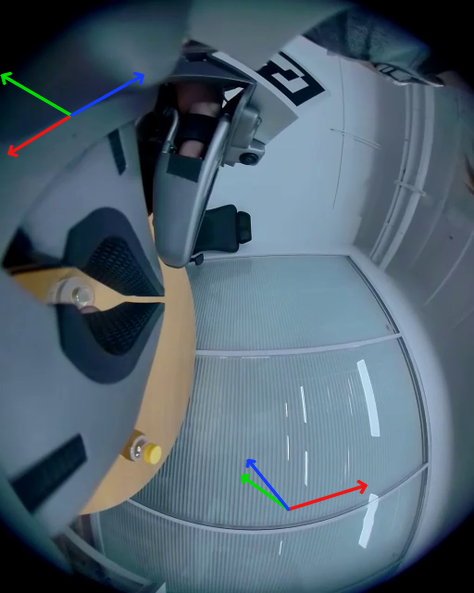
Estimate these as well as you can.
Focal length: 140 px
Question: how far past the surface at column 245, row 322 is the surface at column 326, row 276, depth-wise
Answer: 0.7 feet

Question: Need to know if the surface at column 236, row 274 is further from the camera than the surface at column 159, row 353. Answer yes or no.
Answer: Yes

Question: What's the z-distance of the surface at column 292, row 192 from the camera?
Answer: 3.9 feet

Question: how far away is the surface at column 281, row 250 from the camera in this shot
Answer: 4.9 feet

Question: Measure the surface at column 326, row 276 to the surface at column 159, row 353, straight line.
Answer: 4.8 feet

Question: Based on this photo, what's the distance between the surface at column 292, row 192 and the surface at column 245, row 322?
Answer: 4.6 feet

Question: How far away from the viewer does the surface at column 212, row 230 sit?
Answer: 4.6 feet

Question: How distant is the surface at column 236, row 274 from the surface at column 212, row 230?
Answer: 1.8 feet

